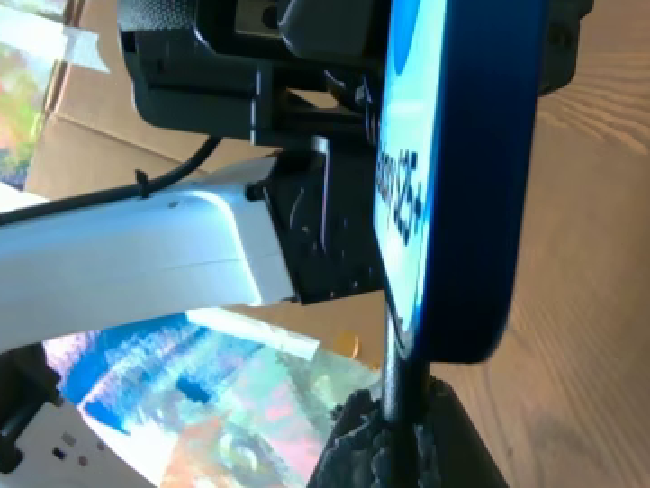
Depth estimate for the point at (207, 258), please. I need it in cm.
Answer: 24.6
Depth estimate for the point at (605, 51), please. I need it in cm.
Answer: 52.2
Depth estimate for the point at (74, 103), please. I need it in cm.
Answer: 82.4
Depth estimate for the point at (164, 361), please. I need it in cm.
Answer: 97.0
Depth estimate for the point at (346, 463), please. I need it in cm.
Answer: 7.0
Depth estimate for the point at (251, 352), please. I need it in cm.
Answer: 95.9
